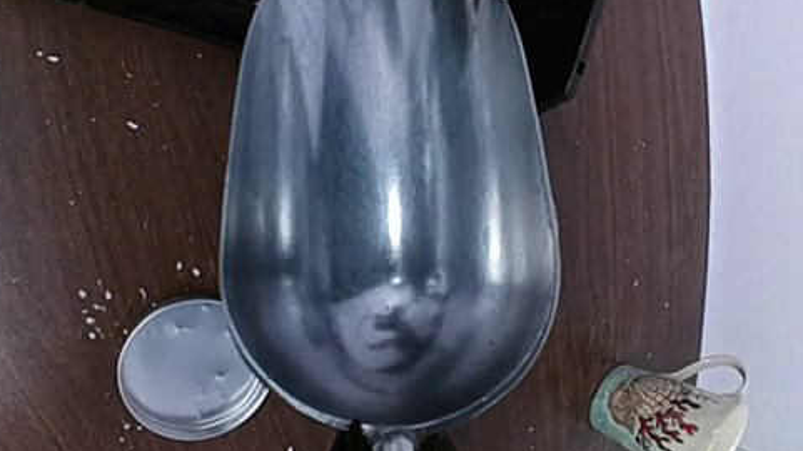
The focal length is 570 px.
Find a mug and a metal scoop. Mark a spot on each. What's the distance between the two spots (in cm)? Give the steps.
Mug: at (685, 428), depth ≈ 40.4 cm
Metal scoop: at (393, 269), depth ≈ 9.8 cm
Gap across the image ≈ 34.3 cm
Depth gap = 40.4 − 9.8 = 30.6 cm
Total distance = √(gap across the image² + depth gap²) = √(34.3² + 30.6²) = 46.0 cm
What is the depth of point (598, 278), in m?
0.467
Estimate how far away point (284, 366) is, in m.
0.087
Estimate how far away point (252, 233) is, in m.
0.098
